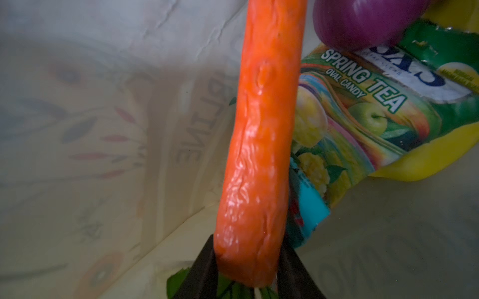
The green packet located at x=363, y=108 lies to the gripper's right.
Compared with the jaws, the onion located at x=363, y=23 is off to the right.
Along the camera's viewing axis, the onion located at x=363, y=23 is 10.0cm out.
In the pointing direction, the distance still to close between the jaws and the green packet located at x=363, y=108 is 4.5cm.
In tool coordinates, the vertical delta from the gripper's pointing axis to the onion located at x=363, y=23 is 10.4cm up.
